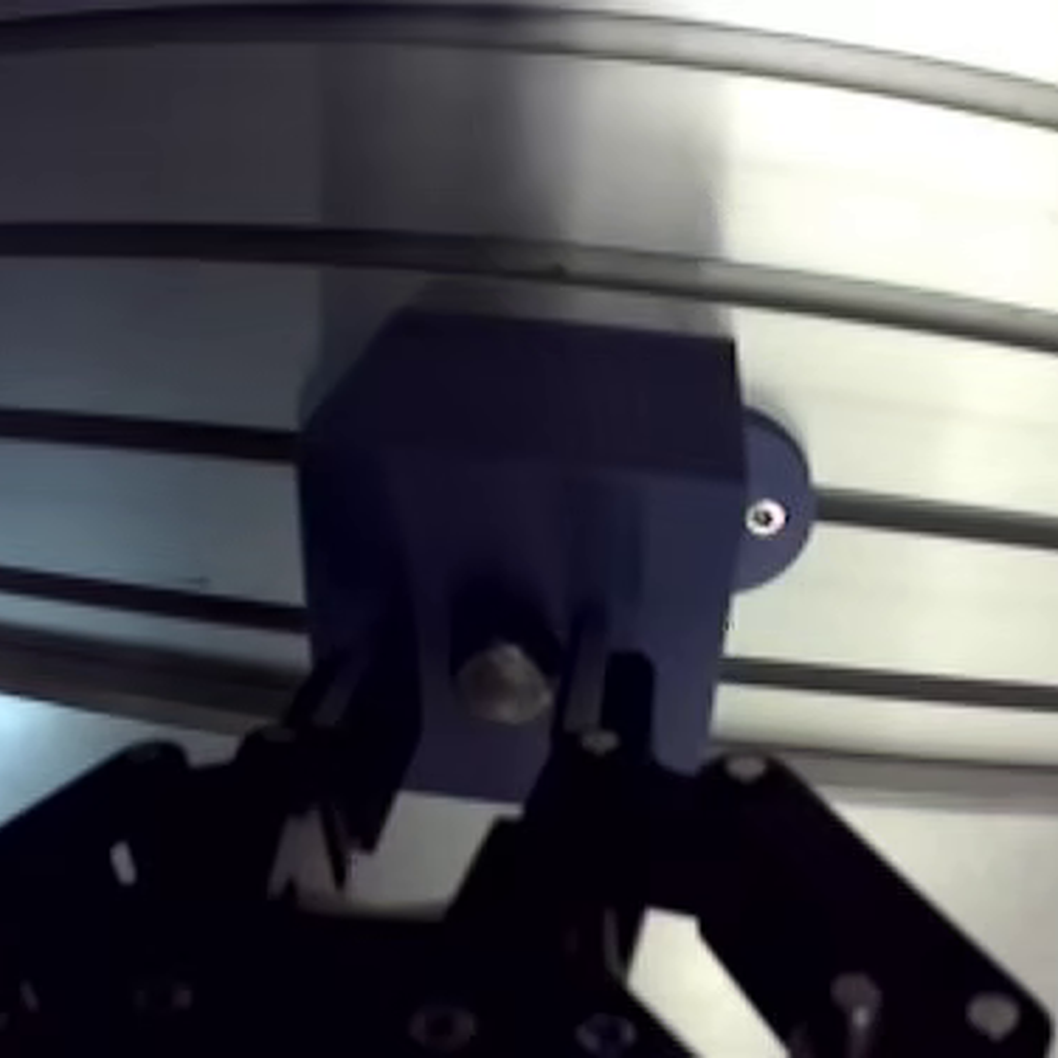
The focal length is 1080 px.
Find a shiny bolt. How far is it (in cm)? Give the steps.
Position in the image: (502, 676)
Edge pixels: (472, 655), (536, 719)
Span in pixels = √((536 − 472)² + (719 − 655)²) = 91 px
Physical span ≈ 1.6 cm
Depth = focal length × physical span ÷ span in pixels = 1080 × 1.6 ÷ 91 = 19.0 cm
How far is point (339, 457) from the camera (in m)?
0.17
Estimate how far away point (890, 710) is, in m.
0.28
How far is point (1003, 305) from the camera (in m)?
0.23
